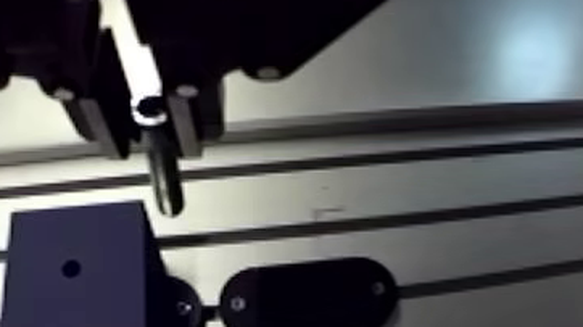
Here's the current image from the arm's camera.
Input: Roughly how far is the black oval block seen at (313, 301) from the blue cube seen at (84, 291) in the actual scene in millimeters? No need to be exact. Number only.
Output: 128
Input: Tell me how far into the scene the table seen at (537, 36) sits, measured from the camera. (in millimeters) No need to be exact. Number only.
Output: 492
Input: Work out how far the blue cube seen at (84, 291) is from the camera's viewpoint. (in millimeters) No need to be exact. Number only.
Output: 283
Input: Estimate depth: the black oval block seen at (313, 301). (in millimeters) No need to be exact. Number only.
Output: 343
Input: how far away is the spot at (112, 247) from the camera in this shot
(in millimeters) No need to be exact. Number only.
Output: 298
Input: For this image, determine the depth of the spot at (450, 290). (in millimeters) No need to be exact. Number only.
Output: 374
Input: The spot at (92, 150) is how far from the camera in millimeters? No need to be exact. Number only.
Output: 416
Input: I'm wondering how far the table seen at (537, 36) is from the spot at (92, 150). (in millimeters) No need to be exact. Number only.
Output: 370
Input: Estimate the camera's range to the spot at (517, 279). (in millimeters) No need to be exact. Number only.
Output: 378
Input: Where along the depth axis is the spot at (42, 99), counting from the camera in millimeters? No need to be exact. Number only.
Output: 436
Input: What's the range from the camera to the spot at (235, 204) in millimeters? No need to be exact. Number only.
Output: 398
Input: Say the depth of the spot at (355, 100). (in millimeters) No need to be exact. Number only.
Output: 438
